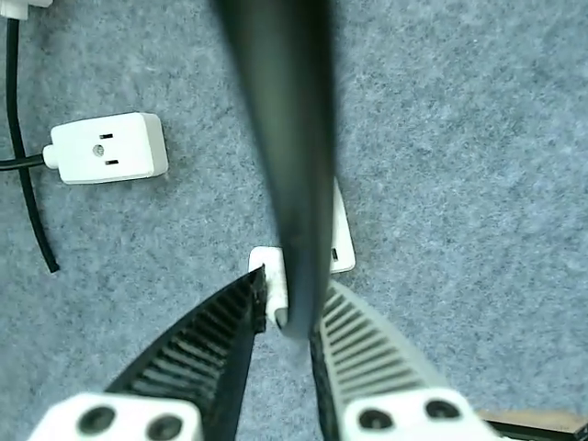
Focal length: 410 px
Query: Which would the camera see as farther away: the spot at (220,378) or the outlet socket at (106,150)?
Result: The outlet socket at (106,150).
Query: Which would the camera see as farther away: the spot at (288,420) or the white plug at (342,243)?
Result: The spot at (288,420).
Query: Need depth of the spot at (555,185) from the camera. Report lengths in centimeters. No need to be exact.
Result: 19 cm.
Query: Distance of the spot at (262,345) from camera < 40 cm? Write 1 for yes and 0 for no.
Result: 1
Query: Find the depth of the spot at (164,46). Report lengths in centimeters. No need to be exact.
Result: 20 cm.
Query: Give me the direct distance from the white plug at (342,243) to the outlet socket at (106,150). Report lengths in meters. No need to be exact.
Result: 0.12 m.
